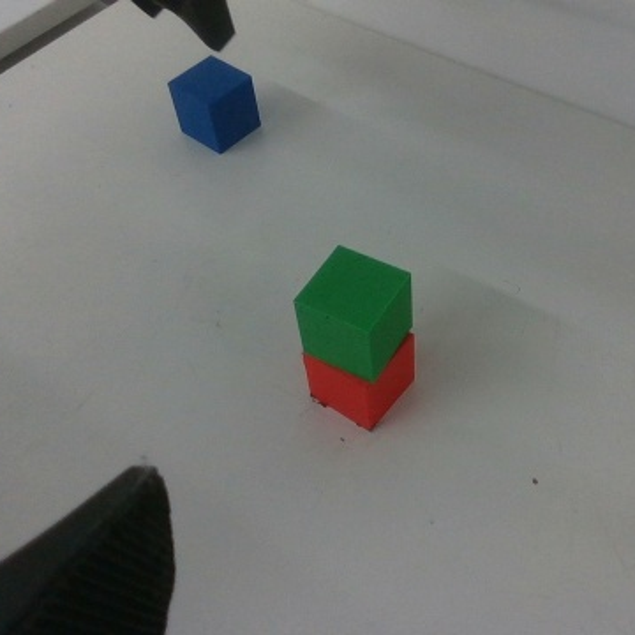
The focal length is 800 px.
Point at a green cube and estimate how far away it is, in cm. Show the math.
Pixel: (355, 298)
Edge pixels: (331, 364), (376, 259)
Size in the image = sqrt((376 - 331)^2 + (364 - 259)^2) = 114 px
Actual size: about 7.0 cm
Depth = focal length * actual size / size in the image = 800 * 7.0 / 114 = 49.1 cm
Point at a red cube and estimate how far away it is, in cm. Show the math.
Pixel: (358, 397)
Edge pixels: (312, 396), (412, 377)
Size in the image = sqrt((412 - 312)^2 + (396 - 377)^2) = 102 px
Actual size: about 6.7 cm
Depth = focal length * actual size / size in the image = 800 * 6.7 / 102 = 52.5 cm
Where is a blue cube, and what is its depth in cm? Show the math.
Pixel: (210, 89)
Edge pixels: (192, 67), (240, 139)
Size in the image = sqrt((240 - 192)^2 + (139 - 67)^2) = 87 px
Actual size: about 6.9 cm
Depth = focal length * actual size / size in the image = 800 * 6.9 / 87 = 63.4 cm
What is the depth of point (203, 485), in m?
0.498
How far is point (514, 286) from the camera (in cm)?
58.2
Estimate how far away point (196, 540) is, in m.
0.477
